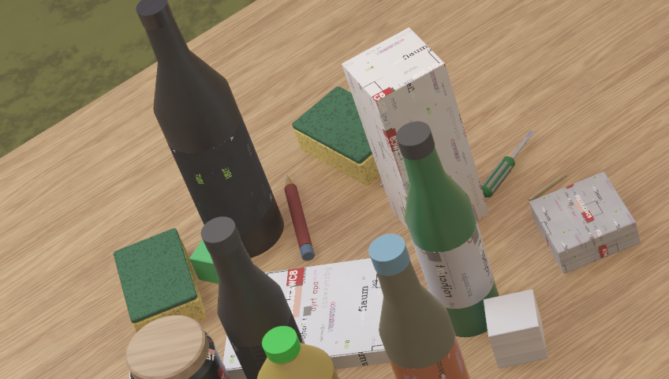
depth at point column 210, row 295 - 1.80 m
the bottle at column 445, row 234 distance from viewpoint - 1.58 m
point column 306, row 9 farther than point column 285, row 373 by - 0.58 m
the box at column 584, row 223 depth estimate - 1.69 m
lens-to-point column 356, row 276 distance - 1.74 m
